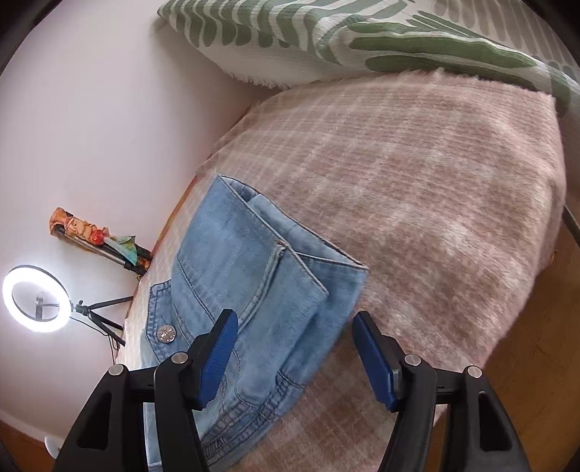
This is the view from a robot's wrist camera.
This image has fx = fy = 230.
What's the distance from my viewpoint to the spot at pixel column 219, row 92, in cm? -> 51.3 cm
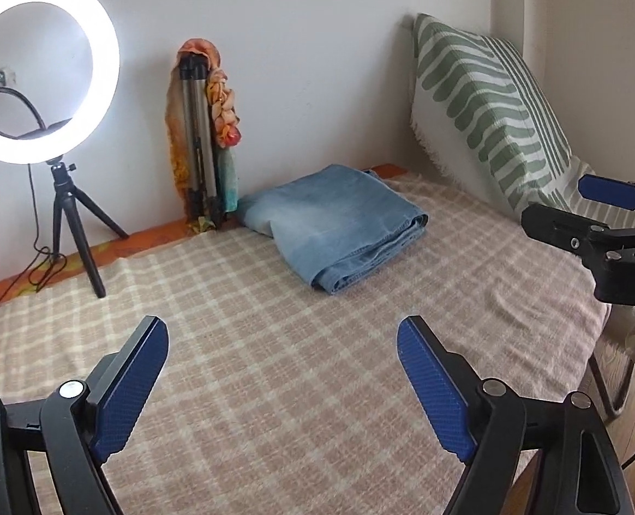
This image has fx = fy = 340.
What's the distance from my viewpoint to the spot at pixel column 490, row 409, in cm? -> 6.9 cm
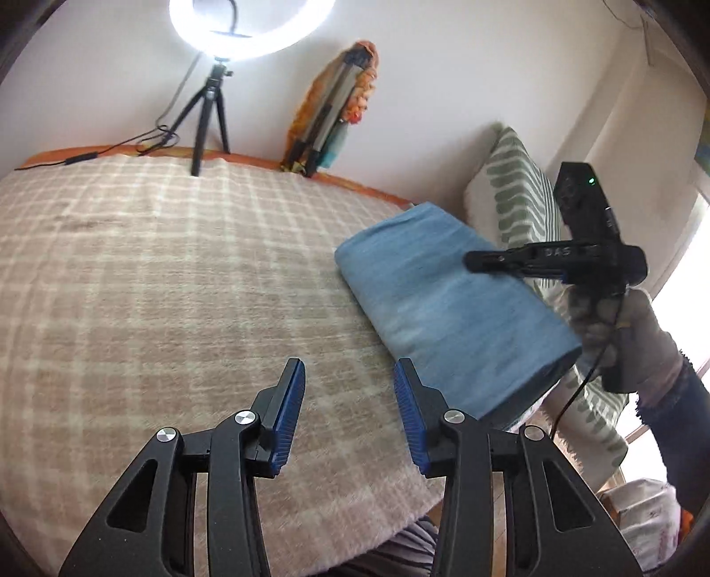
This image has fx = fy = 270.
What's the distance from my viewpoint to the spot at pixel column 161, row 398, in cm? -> 14.4 cm
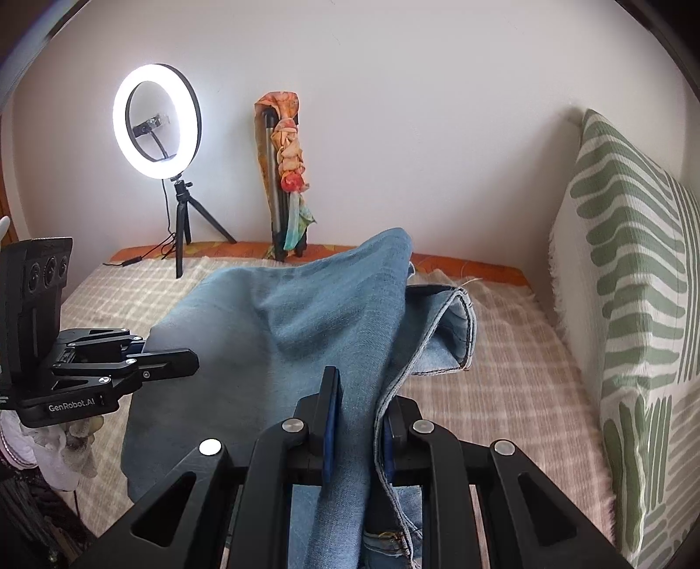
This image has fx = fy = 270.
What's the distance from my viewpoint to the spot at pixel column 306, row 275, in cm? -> 19.7 cm
